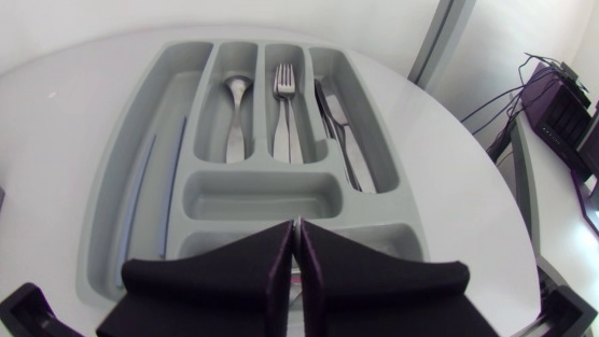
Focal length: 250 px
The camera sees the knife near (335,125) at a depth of 30 centimeters.
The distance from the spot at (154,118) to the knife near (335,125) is 23 centimeters.
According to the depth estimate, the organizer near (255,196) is 21 centimeters from the camera.
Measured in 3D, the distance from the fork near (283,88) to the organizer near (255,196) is 18 centimeters.
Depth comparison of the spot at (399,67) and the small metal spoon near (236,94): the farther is the spot at (399,67).
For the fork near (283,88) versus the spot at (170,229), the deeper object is the fork near (283,88).
